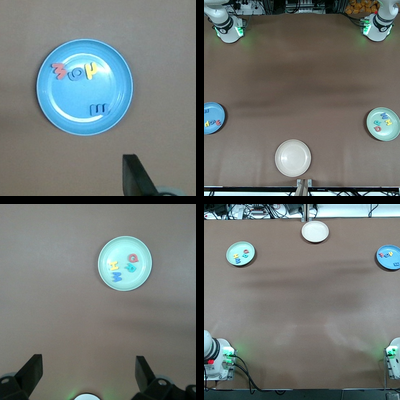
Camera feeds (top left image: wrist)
Does the blue plate at <65, 103> stretch wider than 40 centimeters? Write 1 for yes and 0 for no.
0
